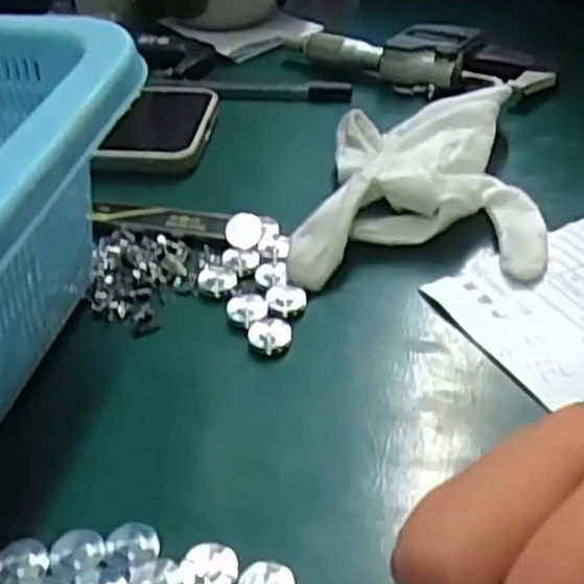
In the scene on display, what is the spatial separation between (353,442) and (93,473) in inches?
3.42

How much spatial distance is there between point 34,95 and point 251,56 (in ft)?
0.77

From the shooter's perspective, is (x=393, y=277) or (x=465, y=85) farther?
(x=465, y=85)

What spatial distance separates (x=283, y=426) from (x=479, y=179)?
0.476 ft

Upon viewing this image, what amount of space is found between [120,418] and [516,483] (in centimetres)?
16.7

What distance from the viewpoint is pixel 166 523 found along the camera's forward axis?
24.2 cm

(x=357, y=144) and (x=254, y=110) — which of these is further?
(x=254, y=110)

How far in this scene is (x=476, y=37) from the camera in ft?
1.51

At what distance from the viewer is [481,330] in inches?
11.72

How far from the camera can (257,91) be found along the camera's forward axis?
0.46 m

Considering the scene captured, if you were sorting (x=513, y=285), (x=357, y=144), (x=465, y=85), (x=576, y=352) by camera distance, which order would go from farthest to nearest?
1. (x=465, y=85)
2. (x=357, y=144)
3. (x=513, y=285)
4. (x=576, y=352)

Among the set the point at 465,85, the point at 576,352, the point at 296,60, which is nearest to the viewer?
the point at 576,352

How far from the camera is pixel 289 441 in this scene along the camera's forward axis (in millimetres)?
266

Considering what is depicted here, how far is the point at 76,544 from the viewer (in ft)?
0.77

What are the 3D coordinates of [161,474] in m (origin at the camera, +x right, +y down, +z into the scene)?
(-0.042, 0.058, 0.260)

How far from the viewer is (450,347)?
293 millimetres

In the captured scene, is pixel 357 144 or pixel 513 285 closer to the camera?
pixel 513 285

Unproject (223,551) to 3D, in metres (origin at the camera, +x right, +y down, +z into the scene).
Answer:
(-0.020, 0.073, 0.231)

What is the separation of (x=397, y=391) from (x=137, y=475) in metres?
0.09

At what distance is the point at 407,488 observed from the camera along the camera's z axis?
247 mm

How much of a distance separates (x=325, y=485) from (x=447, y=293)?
0.326 ft

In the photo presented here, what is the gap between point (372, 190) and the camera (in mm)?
338

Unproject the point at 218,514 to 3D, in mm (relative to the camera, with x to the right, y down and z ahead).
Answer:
(-22, 66, 243)
